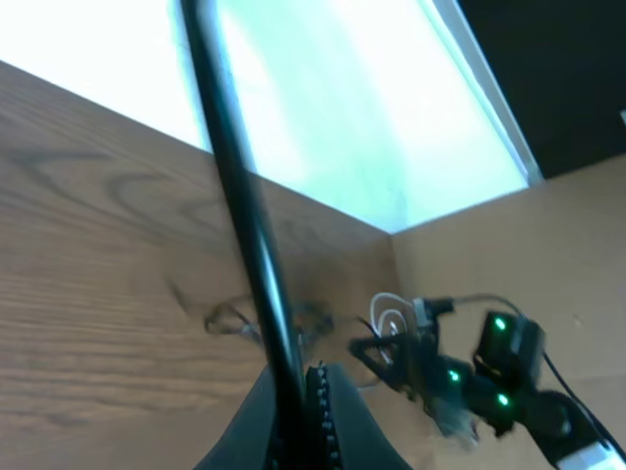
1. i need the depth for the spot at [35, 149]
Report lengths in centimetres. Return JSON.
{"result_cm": 42.0}
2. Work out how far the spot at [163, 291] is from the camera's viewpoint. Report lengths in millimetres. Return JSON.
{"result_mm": 498}
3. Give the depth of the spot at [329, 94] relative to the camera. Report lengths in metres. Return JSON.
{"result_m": 0.550}
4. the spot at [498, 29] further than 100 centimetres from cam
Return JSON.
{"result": false}
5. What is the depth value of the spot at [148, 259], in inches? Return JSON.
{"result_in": 19.5}
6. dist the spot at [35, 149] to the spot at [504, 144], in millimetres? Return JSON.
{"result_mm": 714}
